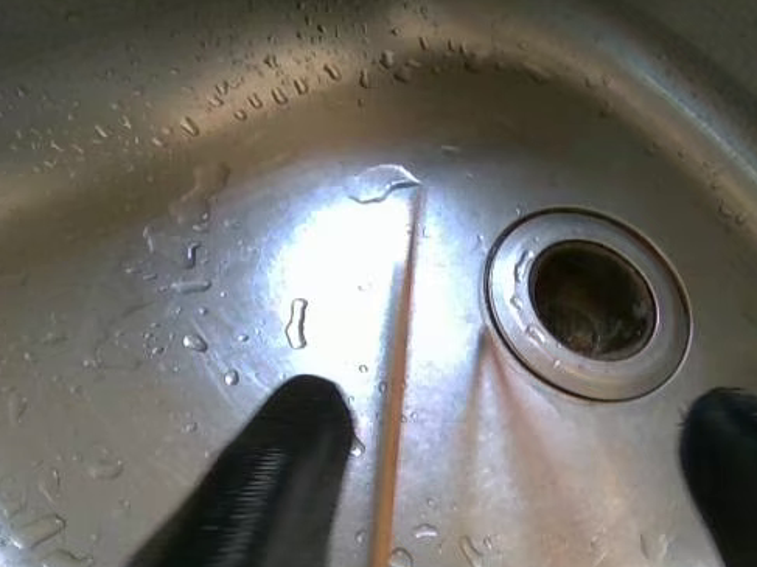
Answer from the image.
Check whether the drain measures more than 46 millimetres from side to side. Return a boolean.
True
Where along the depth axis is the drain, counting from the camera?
About 298 millimetres.
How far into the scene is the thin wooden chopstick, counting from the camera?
About 242 millimetres.
